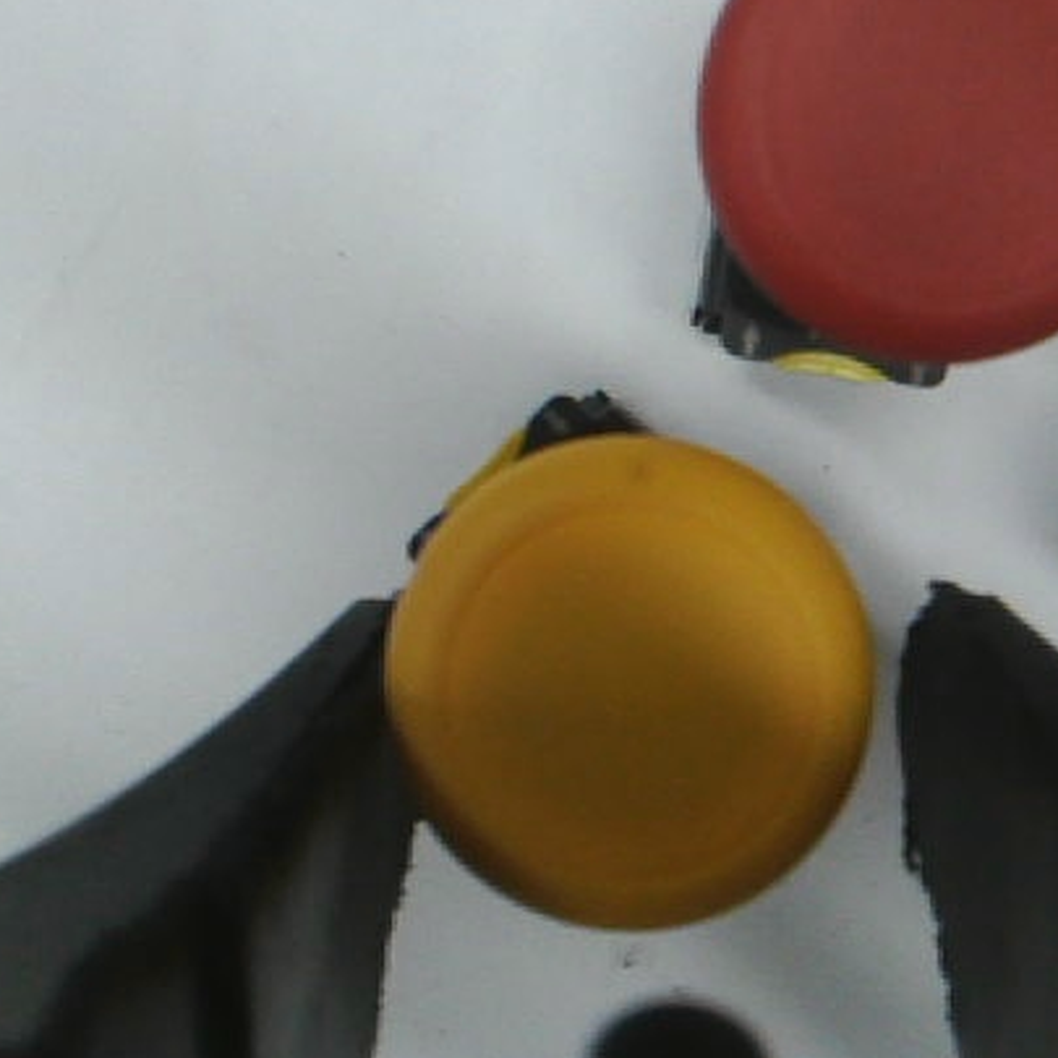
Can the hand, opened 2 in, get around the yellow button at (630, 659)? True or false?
True

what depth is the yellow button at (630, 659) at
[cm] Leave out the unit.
9.9

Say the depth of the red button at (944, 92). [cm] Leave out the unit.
9.9

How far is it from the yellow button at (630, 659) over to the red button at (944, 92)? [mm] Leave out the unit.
50

